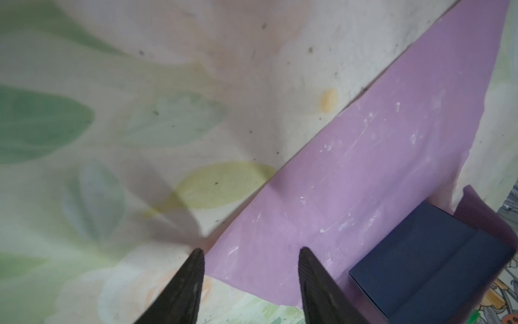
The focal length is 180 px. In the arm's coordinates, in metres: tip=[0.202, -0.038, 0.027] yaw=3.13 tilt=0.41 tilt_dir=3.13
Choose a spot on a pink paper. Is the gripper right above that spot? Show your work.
Pink paper: at (391, 149)
Spot straight below the gripper: (237, 231)
Error right in the picture ≈ 0.129 m
Error up in the picture ≈ 0.028 m
Picture right, in the arm's axes = (cos(yaw), sin(yaw)) = (cos(3.13), sin(3.13)) = (-1.000, 0.012)
Picture up, in the arm's axes = (-sin(yaw), cos(yaw)) = (-0.012, -1.000)
Move = error right × picture right + error up × picture up = 0.129 × (-1.000, 0.012) + 0.028 × (-0.012, -1.000) = (-0.129, -0.026) m
New position = tip + move = (0.202, -0.038) + (-0.129, -0.026) = (0.073, -0.064) m
Length of the move = √((-0.129)² + (-0.026)²) = 0.132 m
Lined up (within 0.02 m)? 0.132 ≥ 0.02, so no
